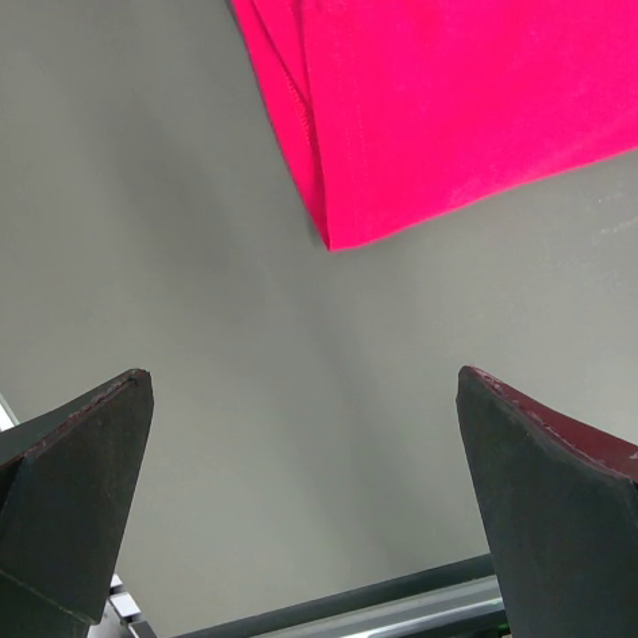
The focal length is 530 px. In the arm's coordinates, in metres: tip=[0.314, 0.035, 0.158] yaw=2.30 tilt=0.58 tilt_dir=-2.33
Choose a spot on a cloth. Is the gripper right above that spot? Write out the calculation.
Cloth: at (416, 103)
Going straight down, the gripper lands at: (320, 274)
Error right in the image ≈ 0.045 m
Error up in the image ≈ 0.085 m
Image right, in the arm's axes = (cos(yaw), sin(yaw)) = (cos(2.30), sin(2.30)) = (-0.666, 0.746)
Image up, in the arm's axes = (-sin(yaw), cos(yaw)) = (-0.746, -0.666)
Move = error right × image right + error up × image up = 0.045 × (-0.666, 0.746) + 0.085 × (-0.746, -0.666) = (-0.093, -0.023) m
New position = tip + move = (0.314, 0.035) + (-0.093, -0.023) = (0.221, 0.012) m
Distance to move = √((-0.093)² + (-0.023)²) = 0.096 m
Lined up (within 0.02 m)? 0.096 ≥ 0.02, so no
